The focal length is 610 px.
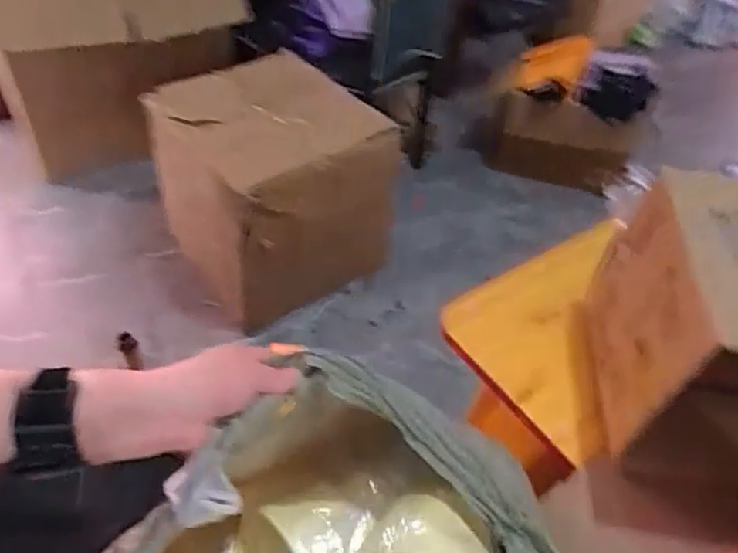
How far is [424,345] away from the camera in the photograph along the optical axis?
180.5cm

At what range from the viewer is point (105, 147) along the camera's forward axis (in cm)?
184.2

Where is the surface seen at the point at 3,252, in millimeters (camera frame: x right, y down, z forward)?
(-1121, -75, 1861)

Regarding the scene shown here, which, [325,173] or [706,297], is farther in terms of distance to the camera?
[325,173]

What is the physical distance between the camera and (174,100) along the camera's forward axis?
60.09 inches

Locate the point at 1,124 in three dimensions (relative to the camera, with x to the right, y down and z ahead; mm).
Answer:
(-1320, -545, 2182)

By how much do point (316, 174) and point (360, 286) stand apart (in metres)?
0.453

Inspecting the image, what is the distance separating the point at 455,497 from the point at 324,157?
1.073 m

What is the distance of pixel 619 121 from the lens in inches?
85.56

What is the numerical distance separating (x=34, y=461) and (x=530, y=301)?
0.764 metres

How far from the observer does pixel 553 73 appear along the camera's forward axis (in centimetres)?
204.9

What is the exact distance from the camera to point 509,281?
1.002m

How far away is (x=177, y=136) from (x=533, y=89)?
1238 mm

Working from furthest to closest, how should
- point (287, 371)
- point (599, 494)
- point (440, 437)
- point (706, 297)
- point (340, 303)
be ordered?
point (340, 303)
point (599, 494)
point (706, 297)
point (440, 437)
point (287, 371)

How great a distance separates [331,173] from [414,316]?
52.8 centimetres

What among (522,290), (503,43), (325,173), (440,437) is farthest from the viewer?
(503,43)

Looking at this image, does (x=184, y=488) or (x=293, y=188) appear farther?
(x=293, y=188)

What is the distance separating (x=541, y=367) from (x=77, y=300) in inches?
58.03

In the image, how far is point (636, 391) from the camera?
680mm

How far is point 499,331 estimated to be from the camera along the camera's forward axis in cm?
92.0

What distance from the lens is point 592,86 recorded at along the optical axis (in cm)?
200.7

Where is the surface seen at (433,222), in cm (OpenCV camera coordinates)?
(22.1, -18.6, 208.0)

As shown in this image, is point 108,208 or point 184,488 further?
point 108,208
